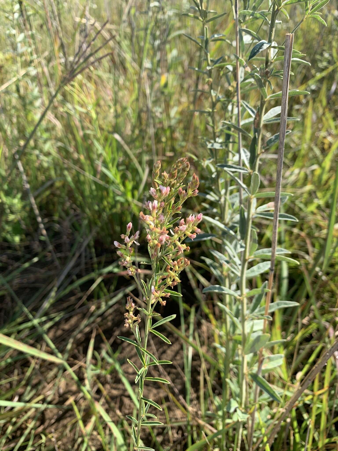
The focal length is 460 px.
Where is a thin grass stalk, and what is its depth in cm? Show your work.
Position in the image: (277, 205)
Edge pixels: (249, 448), (290, 34)
Size in pixels = √((290 − 249)² + (448 − 34)²) = 416 px
Actual size ≈ 31.2 cm
Depth = focal length × actual size ÷ size in pixels = 460 × 31.2 ÷ 416 = 34.5 cm
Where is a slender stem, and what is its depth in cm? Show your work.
Position in the image: (145, 355)
Edge pixels: (137, 446), (156, 258)
Size in pixels = √((156 − 137)² + (446 − 258)²) = 189 px
Actual size ≈ 13.3 cm
Depth = focal length × actual size ÷ size in pixels = 460 × 13.3 ÷ 189 = 32.4 cm
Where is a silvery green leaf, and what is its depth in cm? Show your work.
Position in the image: (280, 216)
Edge pixels: (255, 214), (297, 219)
Size in pixels = √((297 − 255)² + (219 − 214)²) = 42 px
Actual size ≈ 3.8 cm
Depth = focal length × actual size ÷ size in pixels = 460 × 3.8 ÷ 42 = 41.6 cm
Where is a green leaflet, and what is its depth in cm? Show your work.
Position in the image: (278, 306)
Edge pixels: (256, 311), (297, 302)
Size in pixels = √((297 − 256)² + (311 − 302)²) = 42 px
Actual size ≈ 4.0 cm
Depth = focal length × actual size ÷ size in pixels = 460 × 4.0 ÷ 42 = 43.8 cm
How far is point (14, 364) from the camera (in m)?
0.582
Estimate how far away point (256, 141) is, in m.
0.381
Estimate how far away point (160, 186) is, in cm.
30.4
